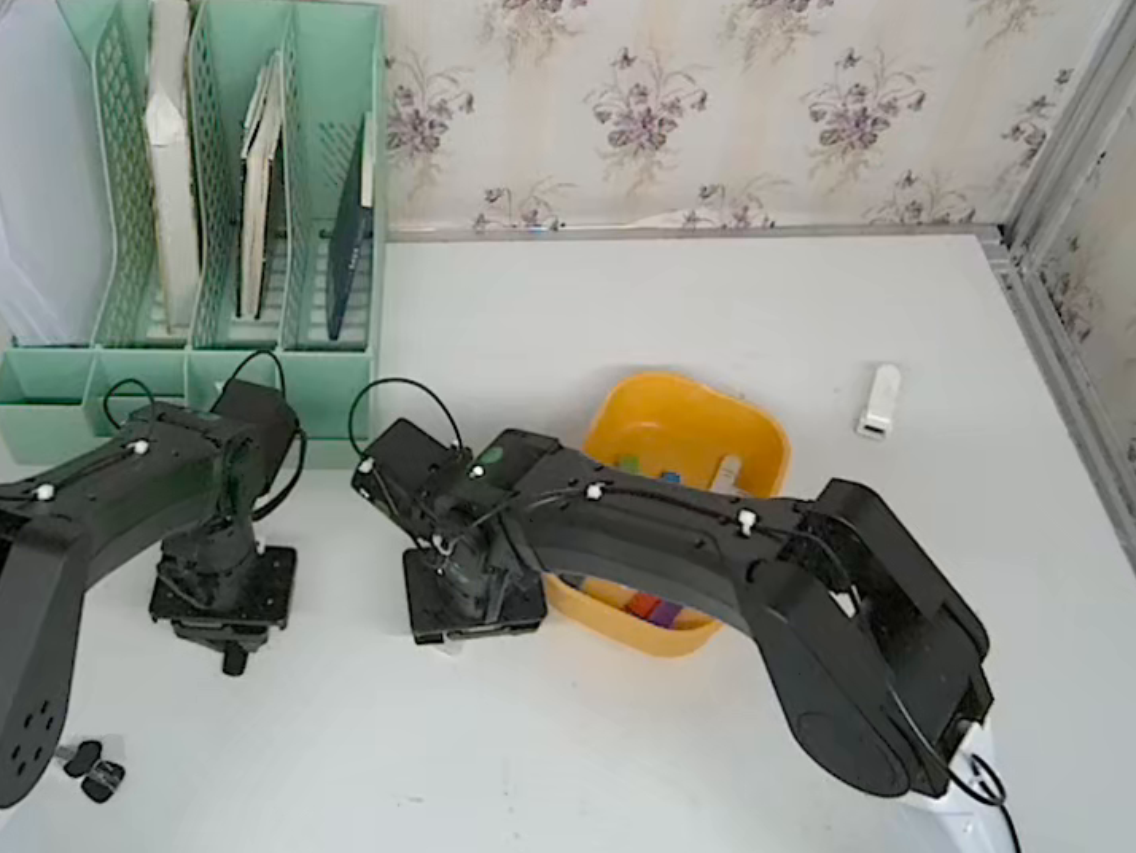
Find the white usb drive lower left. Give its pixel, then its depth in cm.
(229, 783), 102.6 cm
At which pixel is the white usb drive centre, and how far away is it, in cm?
(416, 672), 92.4 cm
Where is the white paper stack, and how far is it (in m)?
(7, 153), 0.965 m
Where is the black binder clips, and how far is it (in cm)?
(102, 783), 85.8 cm
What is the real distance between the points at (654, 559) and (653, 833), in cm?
34.9
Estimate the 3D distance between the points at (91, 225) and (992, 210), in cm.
95.1
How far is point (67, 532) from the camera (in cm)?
52.8
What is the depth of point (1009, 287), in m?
1.22
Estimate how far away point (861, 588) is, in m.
0.60
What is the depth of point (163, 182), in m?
0.98
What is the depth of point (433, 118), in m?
1.17
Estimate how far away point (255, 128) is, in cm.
101.9
